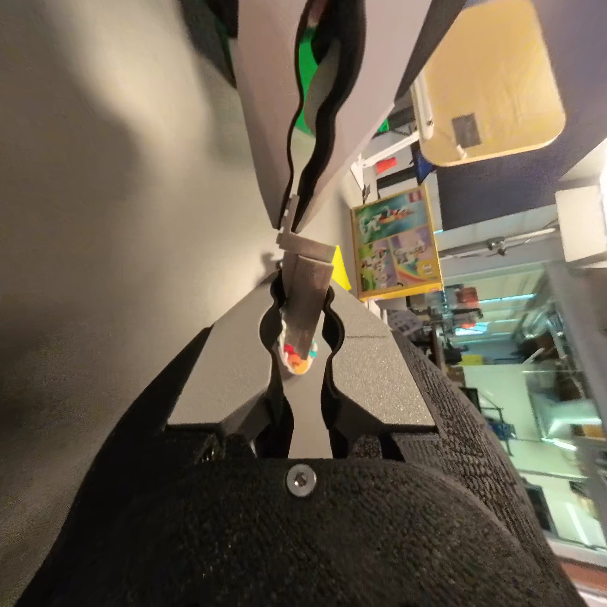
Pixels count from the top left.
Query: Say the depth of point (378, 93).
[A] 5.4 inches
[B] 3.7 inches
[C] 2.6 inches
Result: [B] 3.7 inches
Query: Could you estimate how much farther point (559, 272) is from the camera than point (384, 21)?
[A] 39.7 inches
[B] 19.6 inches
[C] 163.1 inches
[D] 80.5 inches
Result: [C] 163.1 inches
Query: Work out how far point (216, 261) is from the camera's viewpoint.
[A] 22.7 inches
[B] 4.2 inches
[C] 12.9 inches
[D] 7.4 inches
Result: [D] 7.4 inches
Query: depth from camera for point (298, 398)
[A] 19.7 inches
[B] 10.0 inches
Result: [B] 10.0 inches
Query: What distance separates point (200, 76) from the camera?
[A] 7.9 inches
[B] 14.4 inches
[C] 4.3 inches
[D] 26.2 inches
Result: [A] 7.9 inches
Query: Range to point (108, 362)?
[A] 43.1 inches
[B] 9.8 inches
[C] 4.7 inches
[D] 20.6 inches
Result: [C] 4.7 inches
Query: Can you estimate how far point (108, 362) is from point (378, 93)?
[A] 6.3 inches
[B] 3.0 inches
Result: [A] 6.3 inches
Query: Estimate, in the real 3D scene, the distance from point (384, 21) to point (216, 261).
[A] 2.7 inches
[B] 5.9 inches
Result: [B] 5.9 inches
